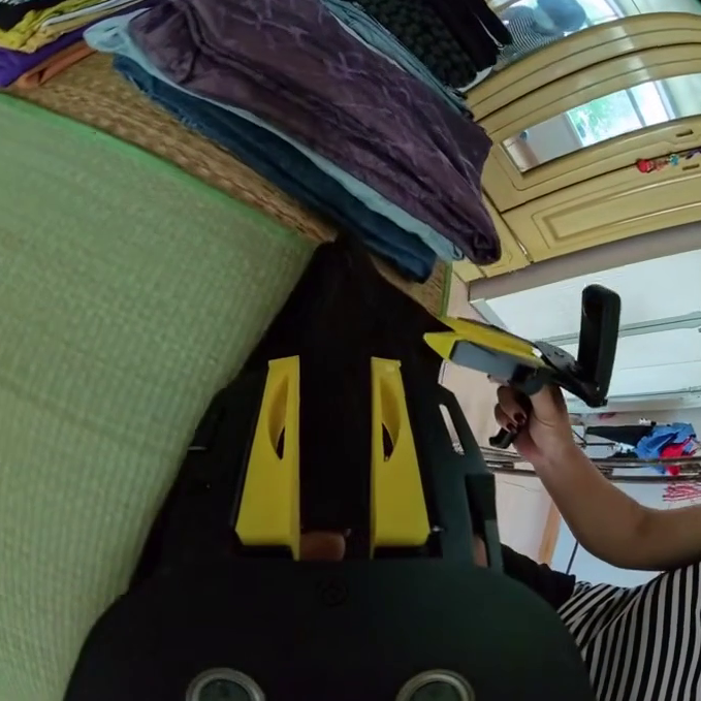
- Give me the depth of the spot at pixel (99, 420).
- 16.0 cm
- How far back from the lens is the spot at pixel (248, 313)?
- 25.6 cm
- What is the Euclidean distance between the spot at pixel (99, 420) and the spot at pixel (274, 212)?
- 25.9 cm
- Is the spot at pixel (274, 212) more remote from the camera than the spot at pixel (121, 453)? Yes or no?
- Yes
- Not the pixel distance, the real one: how far is the spot at pixel (121, 453) from the spot at pixel (248, 313)?
- 16.3 cm
- Which object lies further away from the lens, the spot at pixel (252, 193) or the spot at pixel (231, 372)?
- The spot at pixel (252, 193)
- How far is the spot at pixel (348, 157) from me, looking through this camera?
- 24.1 cm
